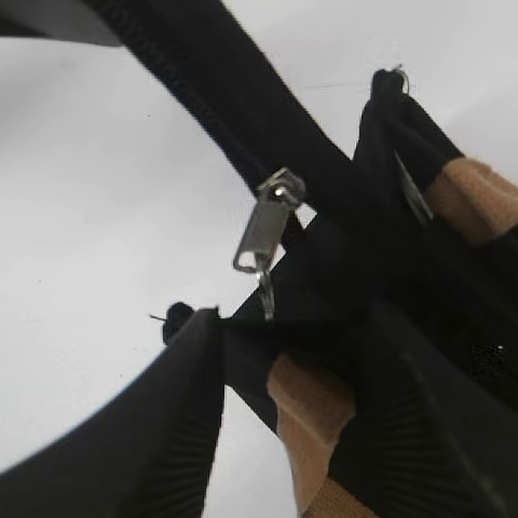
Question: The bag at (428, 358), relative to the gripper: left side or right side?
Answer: right

